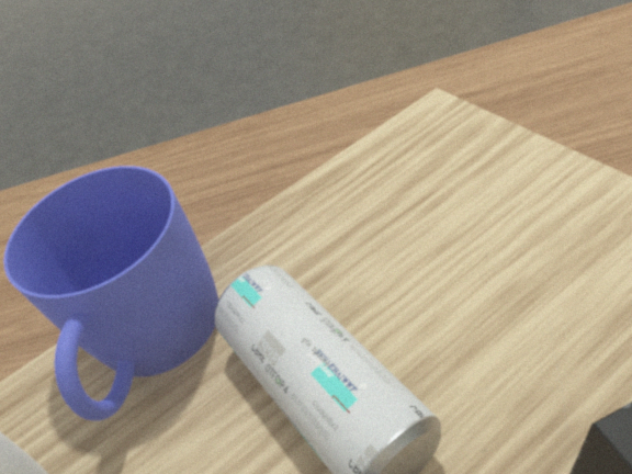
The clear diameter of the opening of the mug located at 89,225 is 0.094 m.
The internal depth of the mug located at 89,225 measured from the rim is 0.091 m.
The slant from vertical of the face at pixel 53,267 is 2°.
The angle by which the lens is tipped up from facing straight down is 44°.
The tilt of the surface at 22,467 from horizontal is 86°.
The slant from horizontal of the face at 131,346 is 86°.
